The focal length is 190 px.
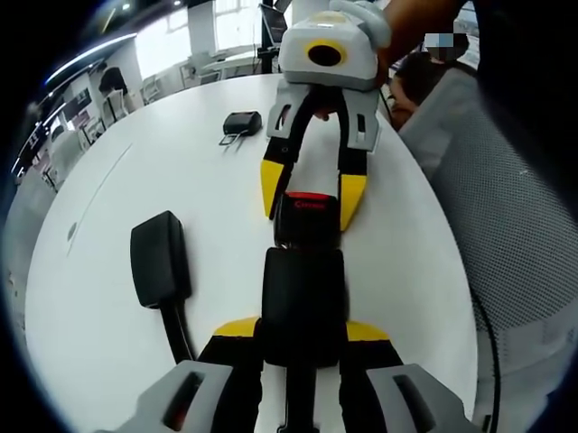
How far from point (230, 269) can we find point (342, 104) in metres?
0.176

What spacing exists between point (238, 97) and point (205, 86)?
0.322 m

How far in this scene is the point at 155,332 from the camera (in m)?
0.110

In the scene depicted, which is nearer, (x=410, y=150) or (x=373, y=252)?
(x=373, y=252)

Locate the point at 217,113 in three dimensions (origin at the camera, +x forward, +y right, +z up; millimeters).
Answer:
(309, -164, 238)

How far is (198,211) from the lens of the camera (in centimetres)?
17.4

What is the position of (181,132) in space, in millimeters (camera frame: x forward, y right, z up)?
(275, -221, 186)

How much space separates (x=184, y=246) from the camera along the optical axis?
0.151 m

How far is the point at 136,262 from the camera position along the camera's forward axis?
0.368ft

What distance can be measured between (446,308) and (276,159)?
0.201 m

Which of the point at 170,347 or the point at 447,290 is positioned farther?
the point at 447,290

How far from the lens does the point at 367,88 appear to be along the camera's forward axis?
123 millimetres

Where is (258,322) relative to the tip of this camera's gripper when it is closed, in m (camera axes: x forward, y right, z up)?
(-0.018, -0.026, 0.006)

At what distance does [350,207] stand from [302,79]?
12.3 cm

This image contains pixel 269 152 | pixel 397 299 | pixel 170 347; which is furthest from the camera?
pixel 269 152

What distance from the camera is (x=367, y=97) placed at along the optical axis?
0.131 m

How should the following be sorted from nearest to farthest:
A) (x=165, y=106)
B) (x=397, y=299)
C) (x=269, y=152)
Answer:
1. (x=397, y=299)
2. (x=269, y=152)
3. (x=165, y=106)

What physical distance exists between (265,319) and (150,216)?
0.596 feet

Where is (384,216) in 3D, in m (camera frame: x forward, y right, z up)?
(0.173, 0.084, 0.013)

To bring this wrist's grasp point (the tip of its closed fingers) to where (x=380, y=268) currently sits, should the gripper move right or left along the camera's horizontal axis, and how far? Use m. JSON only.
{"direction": "right", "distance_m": 0.064}

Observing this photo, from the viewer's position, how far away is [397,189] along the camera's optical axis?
0.637 feet

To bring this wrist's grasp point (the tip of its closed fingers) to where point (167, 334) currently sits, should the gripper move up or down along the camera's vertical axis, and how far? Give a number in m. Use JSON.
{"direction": "down", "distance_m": 0.019}

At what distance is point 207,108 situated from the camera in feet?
1.087

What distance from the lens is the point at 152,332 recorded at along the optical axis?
109 mm

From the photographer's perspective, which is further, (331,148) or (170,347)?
(331,148)

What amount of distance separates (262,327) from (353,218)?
0.122m

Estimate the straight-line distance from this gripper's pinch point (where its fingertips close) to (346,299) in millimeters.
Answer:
37
